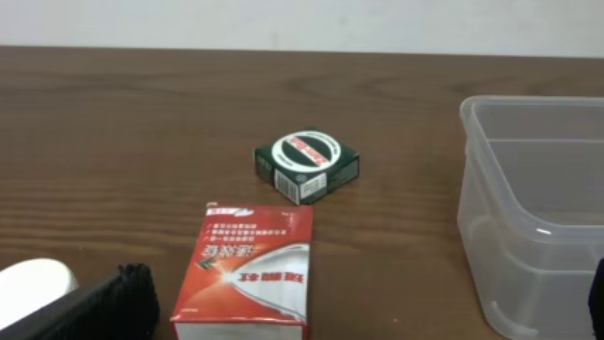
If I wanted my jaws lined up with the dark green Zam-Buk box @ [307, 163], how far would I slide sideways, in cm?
Left 4.4 cm
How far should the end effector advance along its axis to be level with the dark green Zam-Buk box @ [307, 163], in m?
0.240 m
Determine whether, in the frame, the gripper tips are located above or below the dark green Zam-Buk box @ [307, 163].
Below
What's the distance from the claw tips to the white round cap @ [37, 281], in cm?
13.9 cm
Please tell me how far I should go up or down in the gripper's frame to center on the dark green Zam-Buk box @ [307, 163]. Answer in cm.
Down 11.7 cm
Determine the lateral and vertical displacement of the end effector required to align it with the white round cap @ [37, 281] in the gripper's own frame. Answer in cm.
Left 11.8 cm, down 5.2 cm
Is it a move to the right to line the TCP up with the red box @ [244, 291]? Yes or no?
No
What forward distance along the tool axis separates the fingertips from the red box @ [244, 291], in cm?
11.6 cm
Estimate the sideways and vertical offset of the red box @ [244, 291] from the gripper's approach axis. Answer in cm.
Left 6.6 cm, down 12.4 cm
